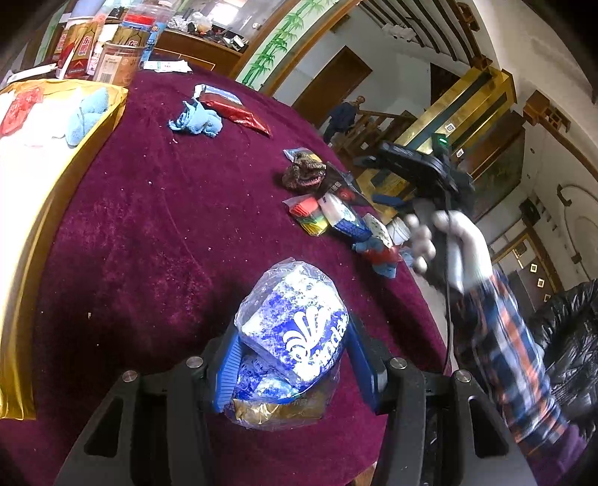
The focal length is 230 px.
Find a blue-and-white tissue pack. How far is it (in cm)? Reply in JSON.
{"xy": [293, 317], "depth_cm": 9.7}
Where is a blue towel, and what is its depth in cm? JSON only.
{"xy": [196, 120], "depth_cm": 23.1}
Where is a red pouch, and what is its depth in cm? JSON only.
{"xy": [227, 108], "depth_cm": 33.7}
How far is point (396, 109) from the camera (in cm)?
397.5
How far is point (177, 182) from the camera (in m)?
0.188
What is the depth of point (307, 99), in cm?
396.8
